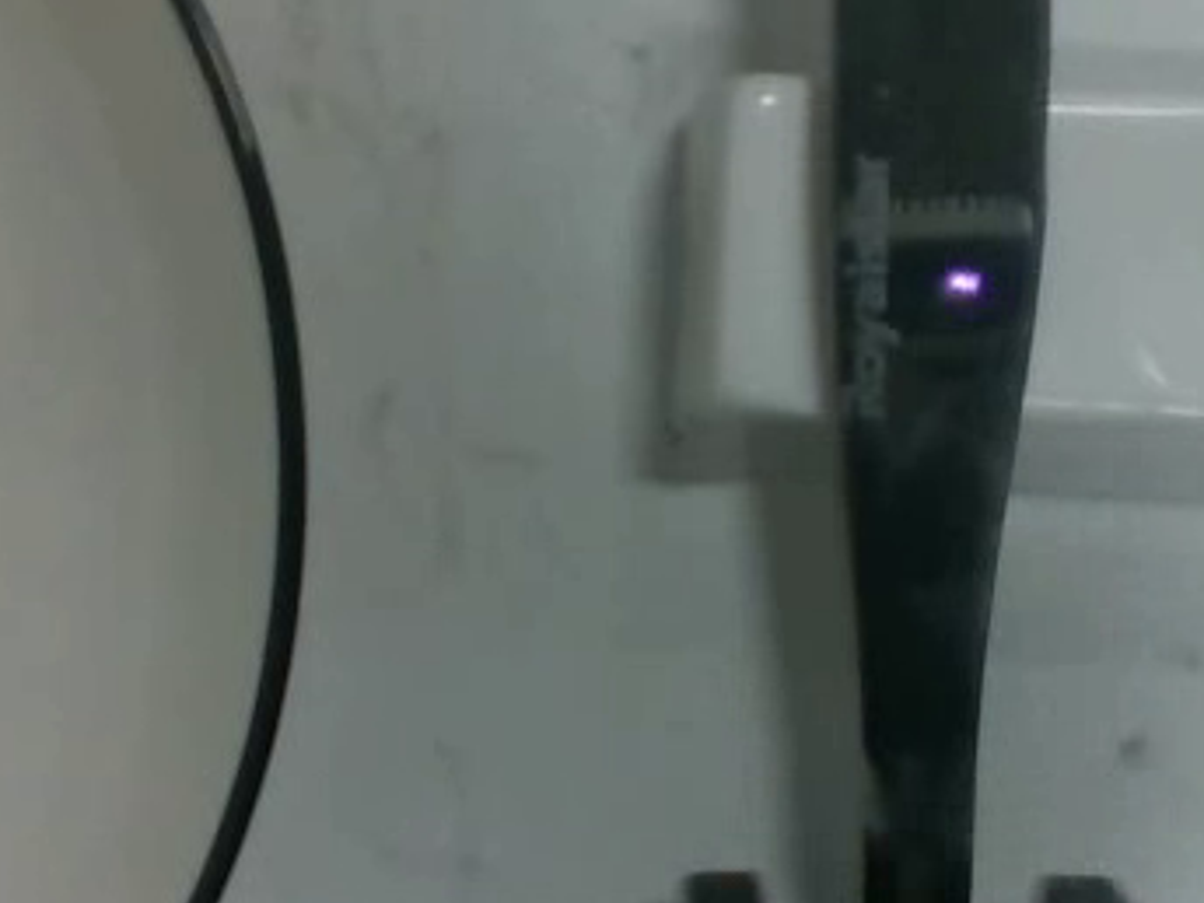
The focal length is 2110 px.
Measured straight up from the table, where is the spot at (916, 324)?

It's 19 millimeters up.

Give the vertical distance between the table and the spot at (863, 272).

Its height is 18 millimeters.

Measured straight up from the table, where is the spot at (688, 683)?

It's 0 millimeters up.

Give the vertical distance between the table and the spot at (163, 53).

It's 16 millimeters up.

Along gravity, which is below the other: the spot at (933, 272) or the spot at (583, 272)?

It's the spot at (583, 272).

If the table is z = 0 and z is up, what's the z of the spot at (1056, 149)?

It's 15 millimeters up.

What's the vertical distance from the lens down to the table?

The camera is at 206 millimeters.

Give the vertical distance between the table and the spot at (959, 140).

Its height is 21 millimeters.

